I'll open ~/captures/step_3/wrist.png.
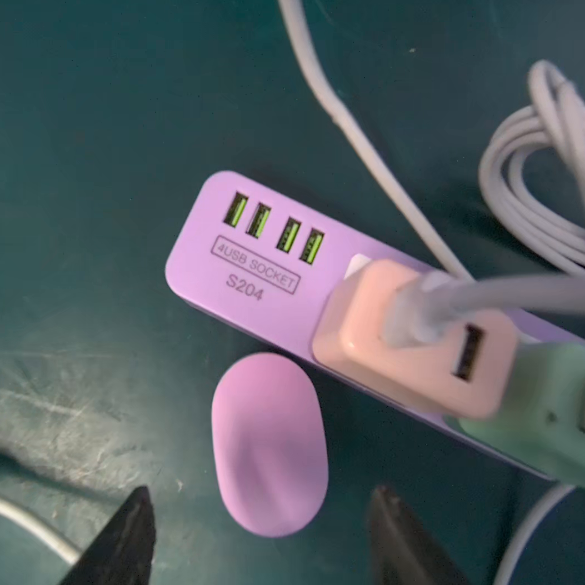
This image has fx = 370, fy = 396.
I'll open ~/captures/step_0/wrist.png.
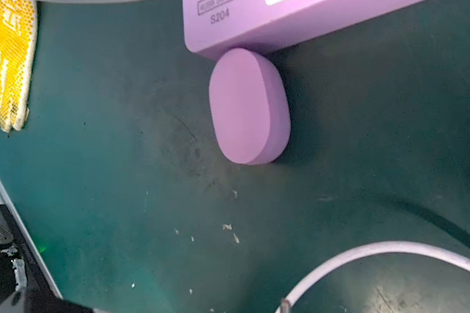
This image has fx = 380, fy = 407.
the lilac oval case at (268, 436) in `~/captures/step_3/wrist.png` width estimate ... 4.1 centimeters
